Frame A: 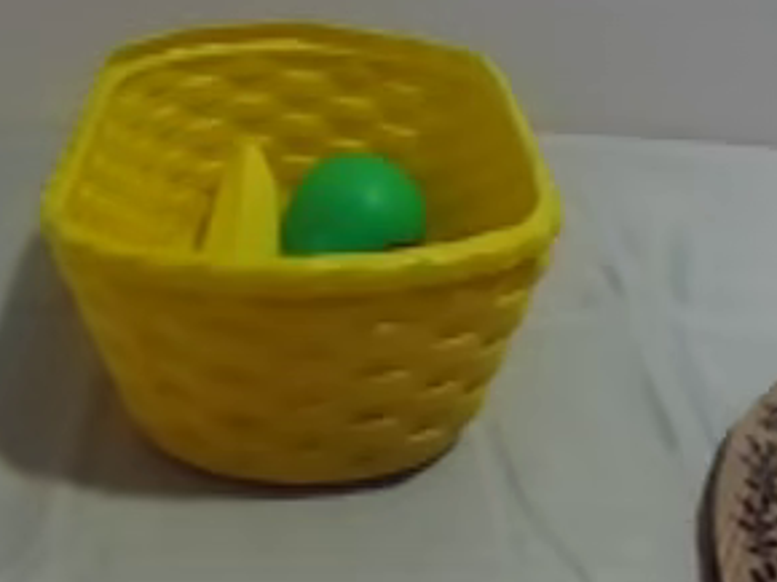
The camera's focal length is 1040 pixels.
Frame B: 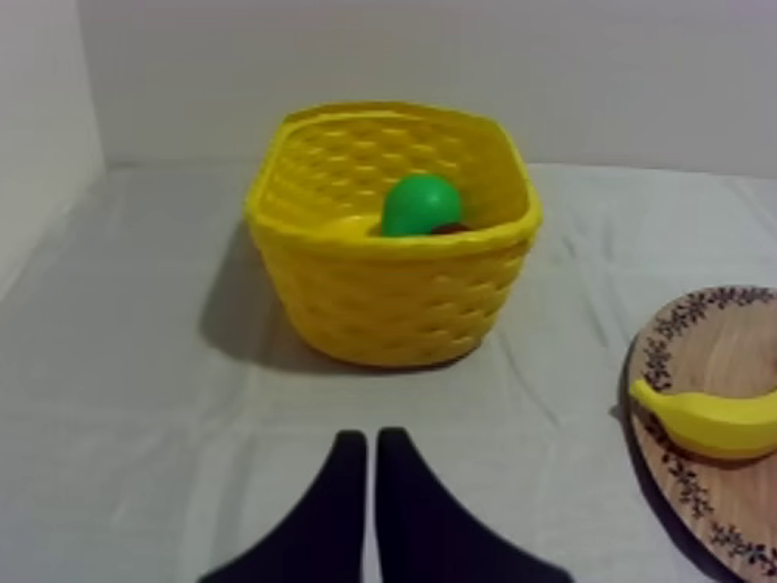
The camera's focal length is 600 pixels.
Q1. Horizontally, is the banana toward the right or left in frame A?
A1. left

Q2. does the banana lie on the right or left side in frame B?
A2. right

